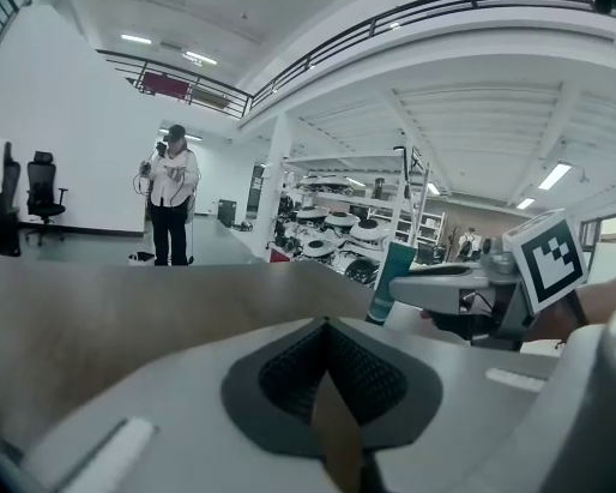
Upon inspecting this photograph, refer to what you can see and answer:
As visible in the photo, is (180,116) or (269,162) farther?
(180,116)

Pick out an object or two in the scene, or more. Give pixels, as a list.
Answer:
- black-and-white marker cube (549, 259)

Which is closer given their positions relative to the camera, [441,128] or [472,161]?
[441,128]

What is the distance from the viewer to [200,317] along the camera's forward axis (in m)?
0.324

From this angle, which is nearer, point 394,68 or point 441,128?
point 394,68

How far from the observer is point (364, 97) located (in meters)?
1.836

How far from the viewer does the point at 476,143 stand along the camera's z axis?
6.114 ft

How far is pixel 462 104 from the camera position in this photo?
1281 millimetres

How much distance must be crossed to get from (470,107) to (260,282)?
2709 mm

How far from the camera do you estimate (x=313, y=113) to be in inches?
102.94

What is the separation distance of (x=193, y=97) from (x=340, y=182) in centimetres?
446.2

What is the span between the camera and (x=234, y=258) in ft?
8.814

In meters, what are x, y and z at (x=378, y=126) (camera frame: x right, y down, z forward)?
(1.145, -2.000, 2.501)

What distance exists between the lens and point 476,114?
1.304 meters

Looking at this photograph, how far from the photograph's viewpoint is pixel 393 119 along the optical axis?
2.139 meters

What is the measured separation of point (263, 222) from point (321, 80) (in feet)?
6.880

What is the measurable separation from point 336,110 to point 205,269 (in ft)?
9.749

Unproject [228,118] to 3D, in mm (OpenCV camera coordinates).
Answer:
(-2052, -3131, 3721)
